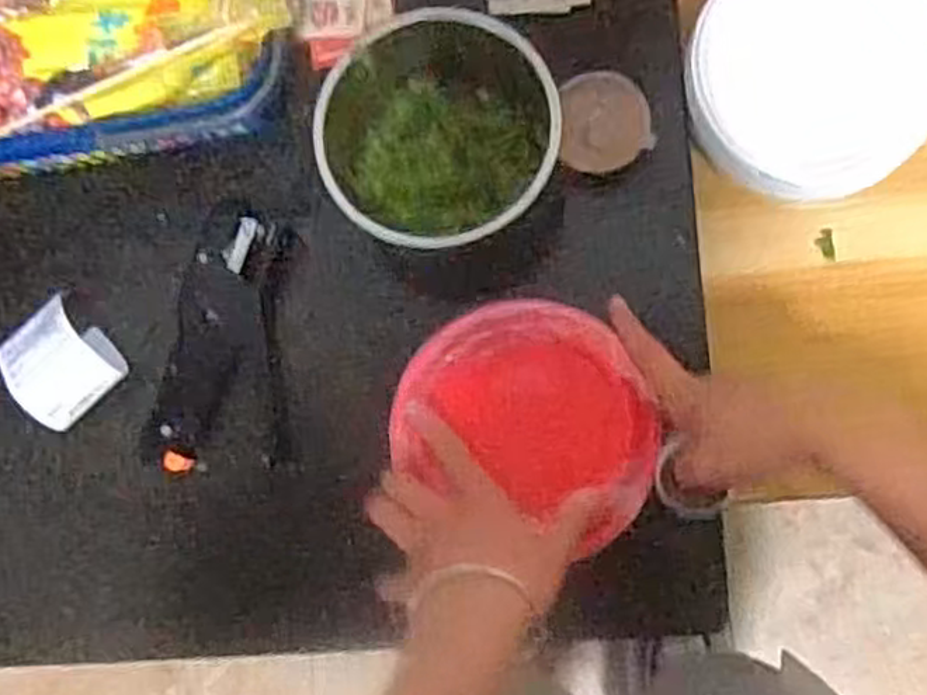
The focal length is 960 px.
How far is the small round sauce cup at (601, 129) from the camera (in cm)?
61.3
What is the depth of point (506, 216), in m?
0.562
